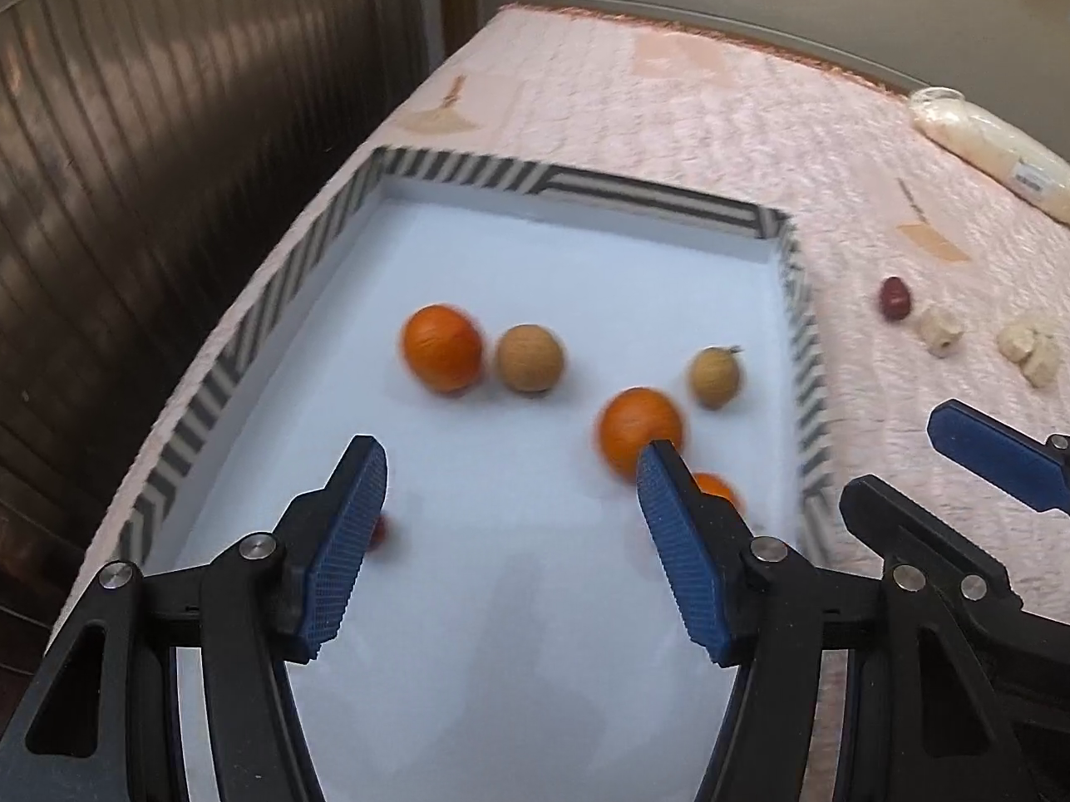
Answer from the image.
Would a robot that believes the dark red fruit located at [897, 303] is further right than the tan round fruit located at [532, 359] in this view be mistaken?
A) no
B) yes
A
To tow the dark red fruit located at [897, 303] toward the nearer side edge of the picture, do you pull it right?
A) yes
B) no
A
